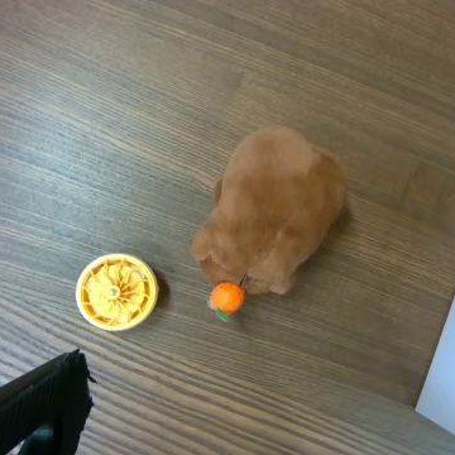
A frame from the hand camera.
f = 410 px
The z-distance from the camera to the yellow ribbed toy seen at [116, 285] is 27cm.
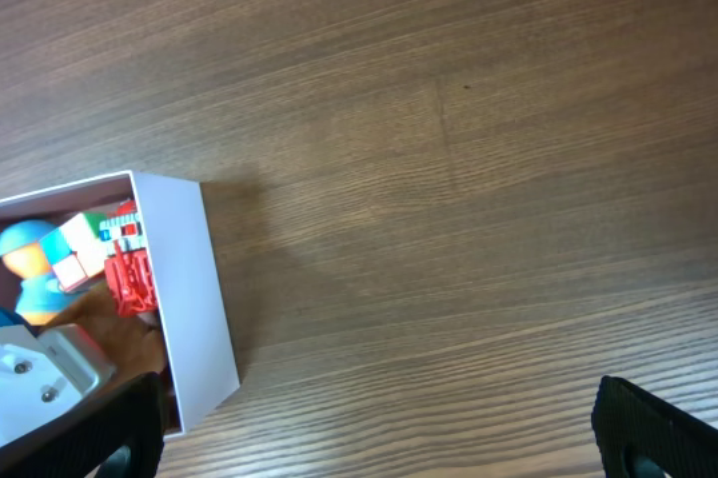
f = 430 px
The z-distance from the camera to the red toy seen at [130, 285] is 33cm.
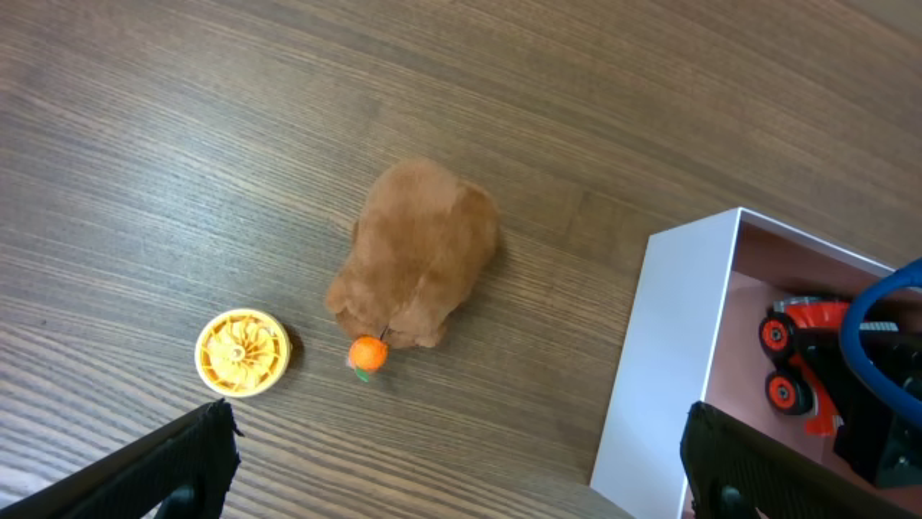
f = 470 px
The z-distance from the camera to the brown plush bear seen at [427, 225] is 24cm.
